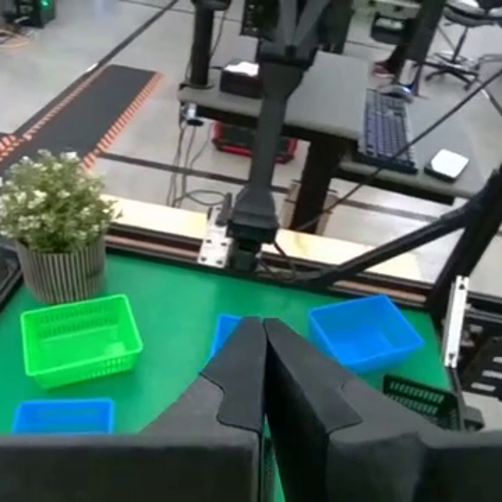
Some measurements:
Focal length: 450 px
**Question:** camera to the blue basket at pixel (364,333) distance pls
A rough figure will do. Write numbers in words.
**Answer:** Seven hundred fifty-five millimetres.

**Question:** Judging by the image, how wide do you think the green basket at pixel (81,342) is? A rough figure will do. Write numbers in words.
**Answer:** One hundred fifty-two millimetres.

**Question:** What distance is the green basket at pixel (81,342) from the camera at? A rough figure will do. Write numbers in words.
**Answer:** Six hundred seventy-six millimetres.

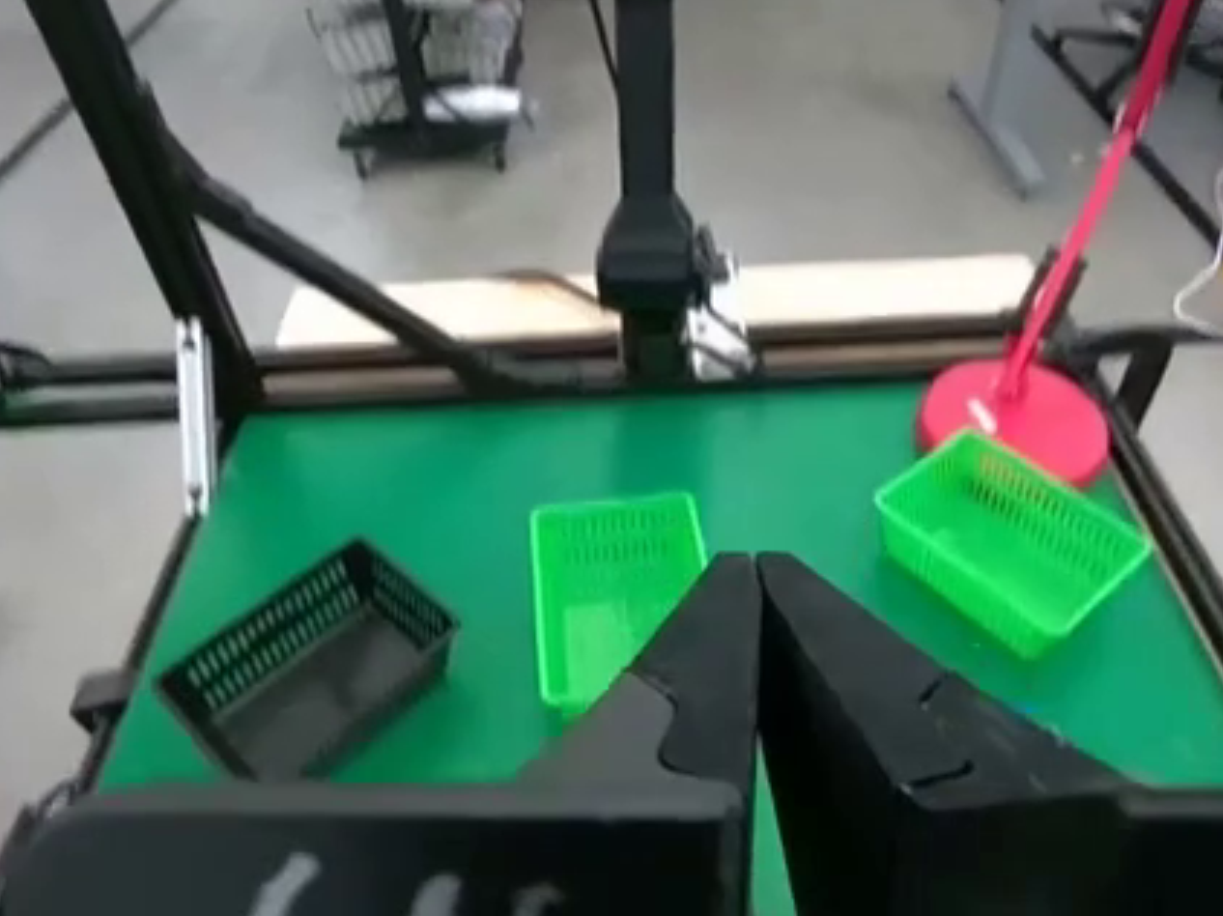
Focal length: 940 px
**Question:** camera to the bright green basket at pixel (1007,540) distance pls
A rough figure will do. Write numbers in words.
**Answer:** Six hundred eighty-eight millimetres.

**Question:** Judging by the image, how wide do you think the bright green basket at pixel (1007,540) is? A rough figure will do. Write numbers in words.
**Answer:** One hundred fifty-seven millimetres.

